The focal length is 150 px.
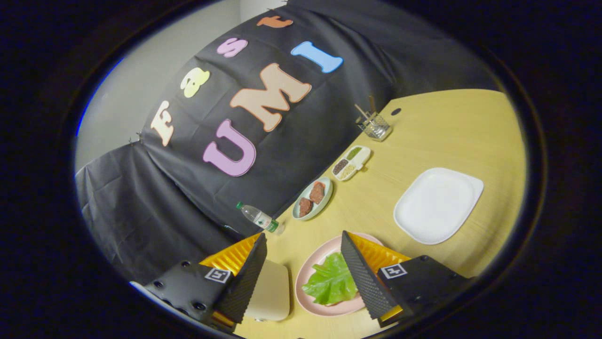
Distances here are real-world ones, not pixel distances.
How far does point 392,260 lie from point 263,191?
848 mm

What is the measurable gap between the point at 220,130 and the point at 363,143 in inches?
29.75

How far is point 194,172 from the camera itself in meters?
0.81

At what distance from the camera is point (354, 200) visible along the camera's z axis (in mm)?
396

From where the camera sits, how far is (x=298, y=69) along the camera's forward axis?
26.20 inches

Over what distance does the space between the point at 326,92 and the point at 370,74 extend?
0.30 meters

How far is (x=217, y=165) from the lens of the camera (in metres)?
0.81

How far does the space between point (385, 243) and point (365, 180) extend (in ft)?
0.77

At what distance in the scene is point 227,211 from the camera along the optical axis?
87.1 cm

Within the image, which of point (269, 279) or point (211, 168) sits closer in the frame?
point (269, 279)

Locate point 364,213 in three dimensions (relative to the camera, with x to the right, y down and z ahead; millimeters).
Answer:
(137, 101, 326)

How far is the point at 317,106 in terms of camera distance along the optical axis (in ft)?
2.44

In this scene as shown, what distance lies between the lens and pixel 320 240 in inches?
15.02

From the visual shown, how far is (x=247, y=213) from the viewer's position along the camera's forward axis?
1.870 feet

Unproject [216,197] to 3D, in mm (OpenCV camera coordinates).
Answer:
(-555, 154, 849)

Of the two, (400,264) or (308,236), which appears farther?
(308,236)

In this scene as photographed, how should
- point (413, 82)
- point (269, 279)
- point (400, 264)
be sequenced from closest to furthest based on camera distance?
point (400, 264) → point (269, 279) → point (413, 82)

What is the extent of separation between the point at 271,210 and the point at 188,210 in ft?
1.83

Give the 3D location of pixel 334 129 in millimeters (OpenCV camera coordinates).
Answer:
(160, -286, 786)

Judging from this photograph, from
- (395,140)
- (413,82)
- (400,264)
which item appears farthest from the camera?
(413,82)

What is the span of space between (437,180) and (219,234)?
3.459ft

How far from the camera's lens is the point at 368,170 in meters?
0.44

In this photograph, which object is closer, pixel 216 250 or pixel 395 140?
pixel 395 140
